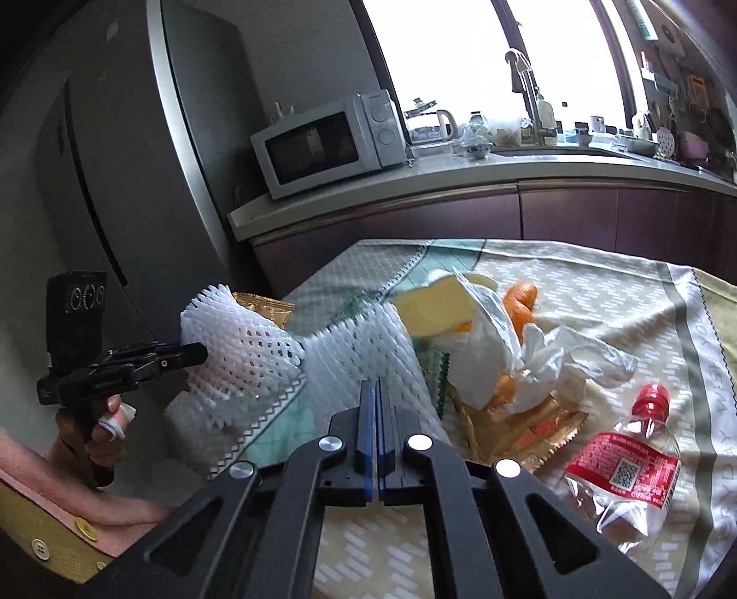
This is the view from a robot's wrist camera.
Not the pixel distance, the real one: how far is the spot at pixel (413, 421) from the spot at pixel (491, 437)?
Answer:
Approximately 95 millimeters.
The spot at pixel (246, 350) is how far from the camera?
Answer:
186 millimeters or so.
what is distance between the spot at pixel (595, 196) and the spot at pixel (446, 308)
Answer:
It's about 715 millimeters.
What's the camera's distance to the spot at pixel (325, 525)?
Answer:
About 146 millimeters.
For the spot at pixel (249, 368) and the spot at pixel (595, 196), which is farther from the camera?
Answer:
The spot at pixel (595, 196), it's more distant.
Quick check: how far is the spot at pixel (246, 350) from the spot at pixel (249, 368)?
Answer:
Estimated: 13 millimeters.
Given 100 millimeters, is the spot at pixel (446, 308) nearer the camera than that?
Answer:
no
